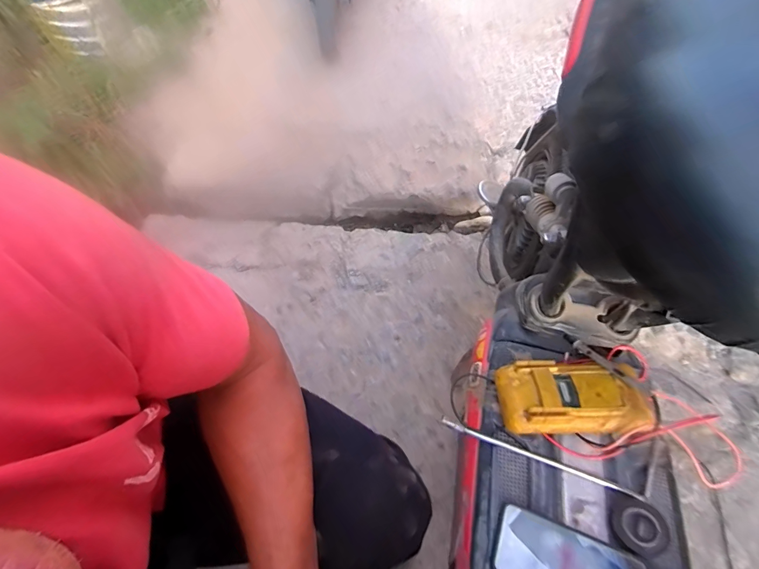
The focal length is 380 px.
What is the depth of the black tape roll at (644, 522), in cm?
44.2
